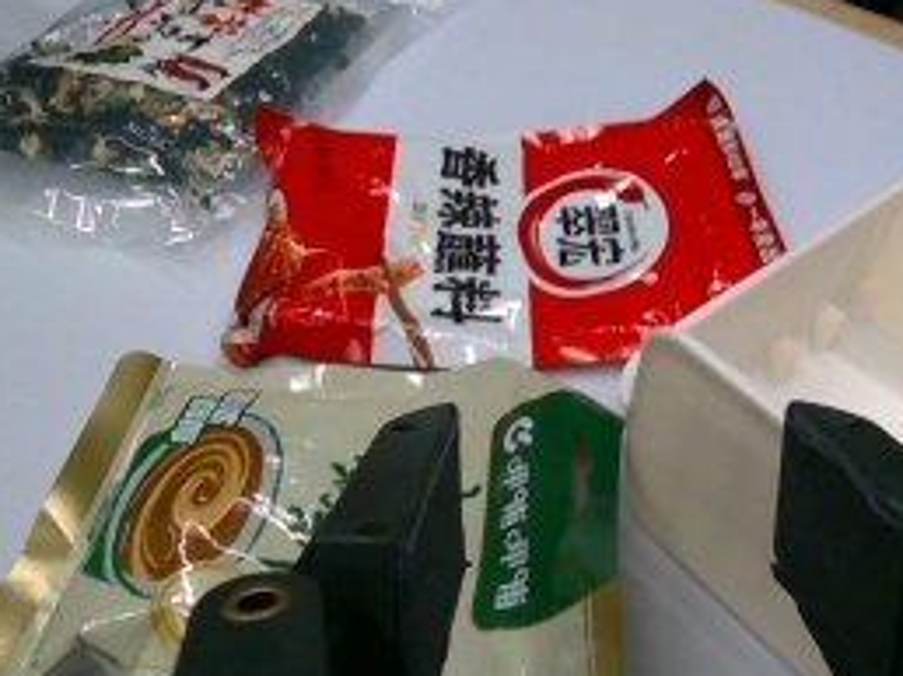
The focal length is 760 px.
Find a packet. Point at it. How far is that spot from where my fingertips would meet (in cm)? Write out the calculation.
Where the fingertips would meet: at (615, 451), depth ≈ 11.2 cm
Packet: at (533, 243), depth ≈ 32.2 cm
Ahead = object depth − fingertip depth = 32.2 − 11.2 = 21.0 cm
Right of the fingertips ≈ -1.8 cm
Down from the fingertips ≈ -7.6 cm
Total distance = √(ahead² + right² + down²) = √(21.0² + (-1.8)² + (-7.6)²) = 22.4 cm
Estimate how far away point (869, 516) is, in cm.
7.6
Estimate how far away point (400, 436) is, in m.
0.09
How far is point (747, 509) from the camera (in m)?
0.17
